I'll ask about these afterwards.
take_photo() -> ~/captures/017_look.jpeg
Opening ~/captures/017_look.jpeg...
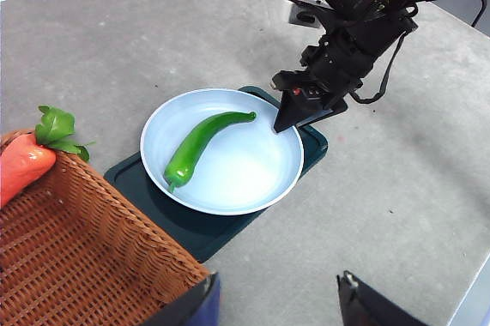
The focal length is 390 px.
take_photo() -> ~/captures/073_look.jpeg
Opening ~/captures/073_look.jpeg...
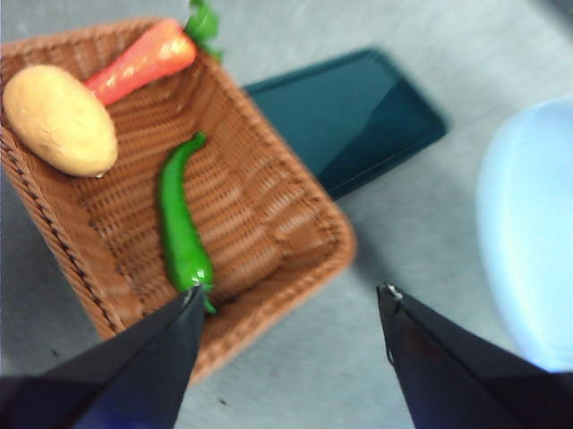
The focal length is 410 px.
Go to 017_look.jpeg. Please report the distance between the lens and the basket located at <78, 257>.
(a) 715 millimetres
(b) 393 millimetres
(b) 393 millimetres
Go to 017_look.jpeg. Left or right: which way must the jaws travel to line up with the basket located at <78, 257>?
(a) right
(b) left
(b) left
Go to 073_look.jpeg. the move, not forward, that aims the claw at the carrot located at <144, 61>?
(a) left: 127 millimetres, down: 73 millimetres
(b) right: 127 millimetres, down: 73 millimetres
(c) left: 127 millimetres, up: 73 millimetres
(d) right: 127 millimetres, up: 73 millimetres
(c) left: 127 millimetres, up: 73 millimetres
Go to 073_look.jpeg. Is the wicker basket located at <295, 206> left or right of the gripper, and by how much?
Right: 2 millimetres.
